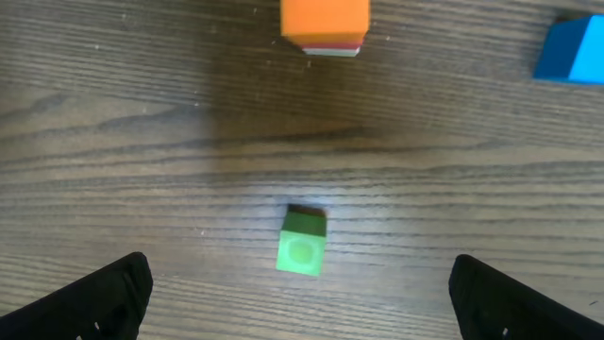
[request] If one arm comes in from the left edge of the photo and another from the right, which arm is nearer to the blue cube at x=571, y=49, left or right?
[reply] right
[request] To slide the blue cube at x=571, y=49 away from the centre of the photo, which side of it should I push, right or left?
[reply] left
